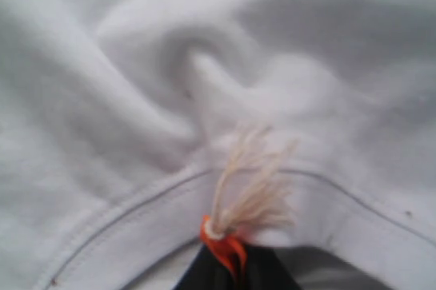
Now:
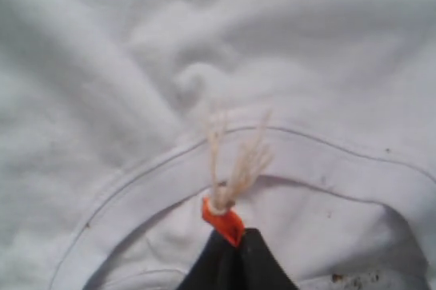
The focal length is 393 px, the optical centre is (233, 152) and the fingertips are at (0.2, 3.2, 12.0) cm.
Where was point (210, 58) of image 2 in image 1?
[220, 51]
